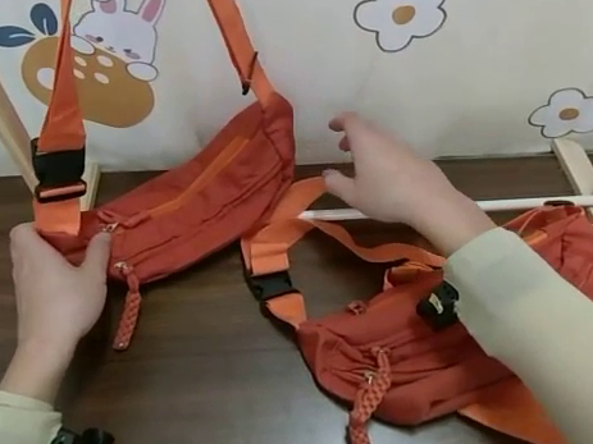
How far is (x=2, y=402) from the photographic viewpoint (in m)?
0.44

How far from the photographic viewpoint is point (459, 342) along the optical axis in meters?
0.51

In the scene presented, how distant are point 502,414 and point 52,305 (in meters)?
0.39

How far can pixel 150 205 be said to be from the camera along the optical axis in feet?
2.04

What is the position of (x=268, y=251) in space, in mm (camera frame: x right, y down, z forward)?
(-29, 32, 604)

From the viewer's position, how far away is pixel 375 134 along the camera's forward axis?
0.52 m

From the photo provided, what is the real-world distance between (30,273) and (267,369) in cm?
23.4

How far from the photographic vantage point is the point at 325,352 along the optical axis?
55.1cm

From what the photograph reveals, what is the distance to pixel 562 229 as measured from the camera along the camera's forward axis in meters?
0.57

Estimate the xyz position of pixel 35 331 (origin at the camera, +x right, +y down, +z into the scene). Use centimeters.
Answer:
(-20.3, 9.4, 47.0)

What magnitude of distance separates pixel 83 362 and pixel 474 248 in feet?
1.25

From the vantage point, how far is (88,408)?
0.55 meters

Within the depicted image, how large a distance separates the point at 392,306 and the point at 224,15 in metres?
0.32

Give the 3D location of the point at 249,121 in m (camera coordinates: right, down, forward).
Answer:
(-0.046, -0.111, 0.577)

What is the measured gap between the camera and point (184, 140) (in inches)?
27.44

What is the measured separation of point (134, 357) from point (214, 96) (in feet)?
0.98

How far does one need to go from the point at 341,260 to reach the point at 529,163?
0.31 meters

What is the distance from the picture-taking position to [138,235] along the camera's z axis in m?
0.60
